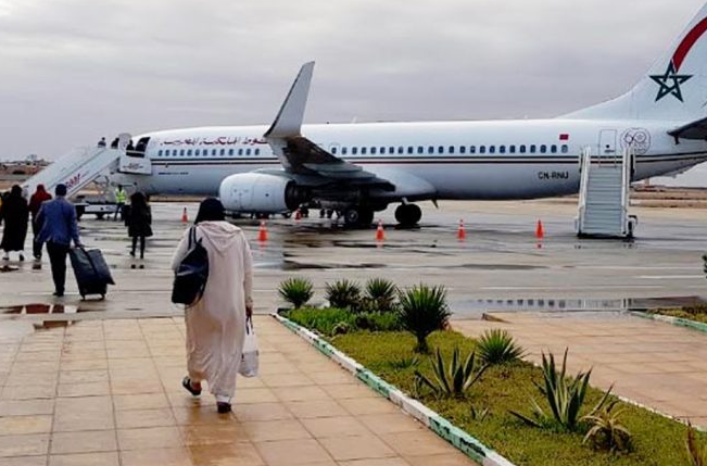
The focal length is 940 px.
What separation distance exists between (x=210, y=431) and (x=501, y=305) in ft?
24.9

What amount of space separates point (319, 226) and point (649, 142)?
11.6m

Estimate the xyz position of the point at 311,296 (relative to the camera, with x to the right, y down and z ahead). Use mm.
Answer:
(-565, 840, 12539)

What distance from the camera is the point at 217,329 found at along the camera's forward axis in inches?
277

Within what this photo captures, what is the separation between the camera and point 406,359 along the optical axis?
8626mm

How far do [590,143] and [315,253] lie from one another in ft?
39.5

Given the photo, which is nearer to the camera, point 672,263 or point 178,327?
point 178,327

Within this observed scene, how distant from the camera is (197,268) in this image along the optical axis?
6.95 m

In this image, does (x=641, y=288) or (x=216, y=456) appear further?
(x=641, y=288)

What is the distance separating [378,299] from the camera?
1162cm

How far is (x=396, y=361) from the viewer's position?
8.54 meters

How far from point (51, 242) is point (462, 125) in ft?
66.9

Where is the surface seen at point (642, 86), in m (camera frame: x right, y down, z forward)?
(9.12, -4.63, 30.16)

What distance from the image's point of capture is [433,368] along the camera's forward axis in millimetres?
7694

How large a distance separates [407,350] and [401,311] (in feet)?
1.35

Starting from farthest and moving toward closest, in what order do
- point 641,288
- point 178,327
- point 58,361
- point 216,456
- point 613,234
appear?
point 613,234, point 641,288, point 178,327, point 58,361, point 216,456

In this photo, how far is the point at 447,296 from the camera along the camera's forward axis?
14.3 metres

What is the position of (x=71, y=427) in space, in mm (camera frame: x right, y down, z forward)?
(-1960, 1349, 6464)

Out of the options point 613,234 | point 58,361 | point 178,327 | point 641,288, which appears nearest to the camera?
point 58,361

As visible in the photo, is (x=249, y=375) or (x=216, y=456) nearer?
(x=216, y=456)

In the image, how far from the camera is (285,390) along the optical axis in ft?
25.3

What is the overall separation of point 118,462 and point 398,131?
2810 centimetres

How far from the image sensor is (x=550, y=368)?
21.6ft
